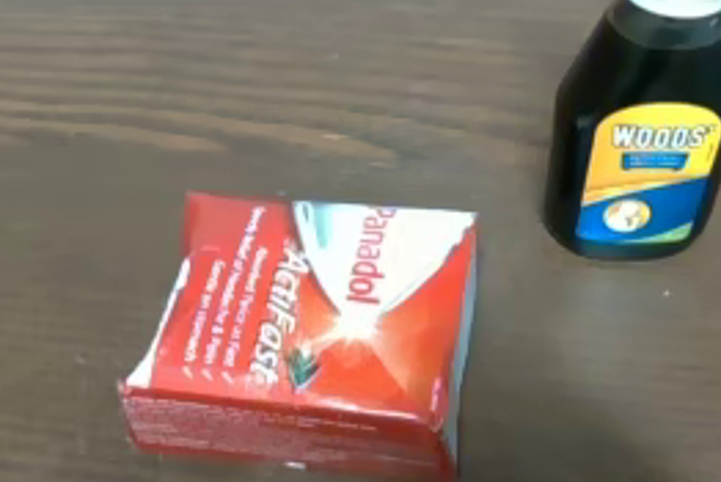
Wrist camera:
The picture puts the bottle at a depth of 23.6 cm.
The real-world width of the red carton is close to 7.8 cm.
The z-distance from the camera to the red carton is 22.0 cm.
